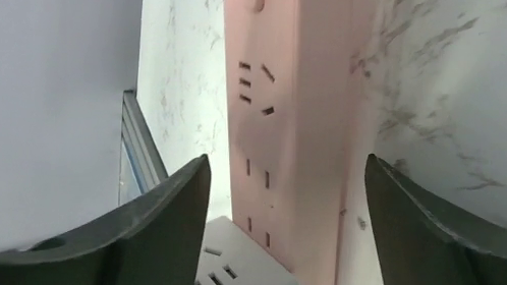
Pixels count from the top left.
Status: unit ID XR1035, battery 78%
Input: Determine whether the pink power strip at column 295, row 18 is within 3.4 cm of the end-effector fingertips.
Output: Nope.
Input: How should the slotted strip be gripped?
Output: Close the jaws gently across its long sides, keeping clear of the slots.
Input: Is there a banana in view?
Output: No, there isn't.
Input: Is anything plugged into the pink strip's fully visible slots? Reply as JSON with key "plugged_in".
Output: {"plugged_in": false}
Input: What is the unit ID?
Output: XR1035
